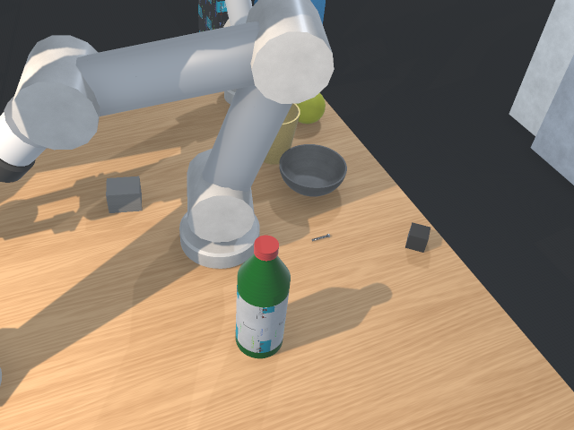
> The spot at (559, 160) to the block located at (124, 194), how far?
174.5 centimetres
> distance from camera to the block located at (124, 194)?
98.1 centimetres
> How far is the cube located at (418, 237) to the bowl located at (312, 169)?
24.7 centimetres
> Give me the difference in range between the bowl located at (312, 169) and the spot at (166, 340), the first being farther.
28.0 centimetres
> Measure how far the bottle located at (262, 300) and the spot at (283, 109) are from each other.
24.7 centimetres
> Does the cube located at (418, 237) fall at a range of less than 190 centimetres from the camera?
Yes
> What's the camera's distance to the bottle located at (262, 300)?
73.5 centimetres
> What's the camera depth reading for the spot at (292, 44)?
68.6 centimetres
